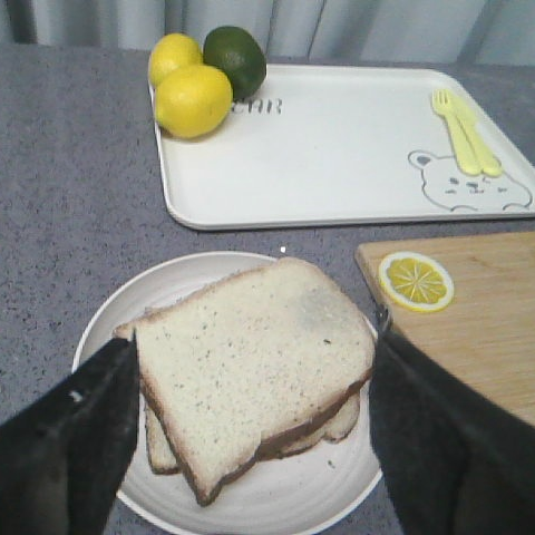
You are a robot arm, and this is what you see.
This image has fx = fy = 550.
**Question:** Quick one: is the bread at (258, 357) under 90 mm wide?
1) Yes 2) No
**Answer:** 2)

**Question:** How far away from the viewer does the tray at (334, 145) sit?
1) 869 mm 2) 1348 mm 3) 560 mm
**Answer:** 3)

